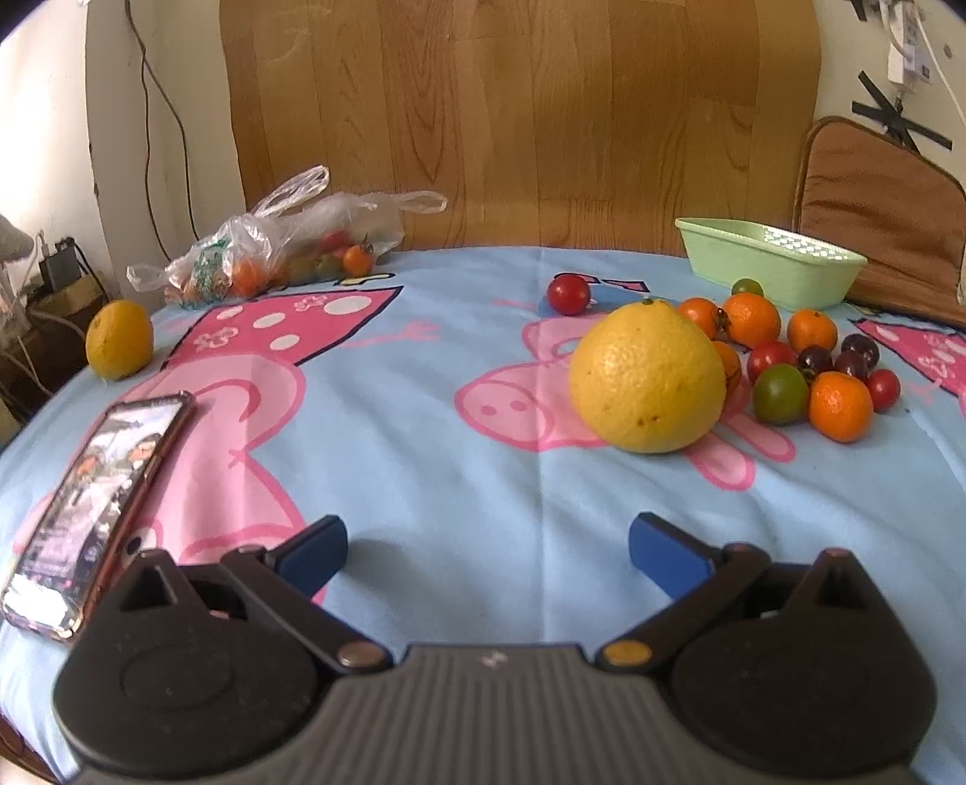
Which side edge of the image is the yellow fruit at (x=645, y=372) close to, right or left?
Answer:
Right.
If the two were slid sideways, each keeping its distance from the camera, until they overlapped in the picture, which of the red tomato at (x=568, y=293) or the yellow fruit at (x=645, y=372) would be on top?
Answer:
The yellow fruit.
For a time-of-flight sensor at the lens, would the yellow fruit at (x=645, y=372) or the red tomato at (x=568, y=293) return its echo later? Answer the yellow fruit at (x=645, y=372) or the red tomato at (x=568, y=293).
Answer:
The red tomato.
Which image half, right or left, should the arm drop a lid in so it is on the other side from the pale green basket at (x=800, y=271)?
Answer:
Left.
